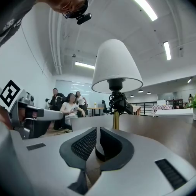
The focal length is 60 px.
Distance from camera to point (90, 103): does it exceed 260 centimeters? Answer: yep
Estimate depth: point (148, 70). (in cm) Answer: roughly 317.2 centimeters
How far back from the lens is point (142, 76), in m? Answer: roughly 3.651 meters
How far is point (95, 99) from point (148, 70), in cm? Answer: roughly 456.3 centimeters
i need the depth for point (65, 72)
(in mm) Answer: roughly 3327 millimeters
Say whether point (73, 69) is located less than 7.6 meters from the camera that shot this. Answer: yep
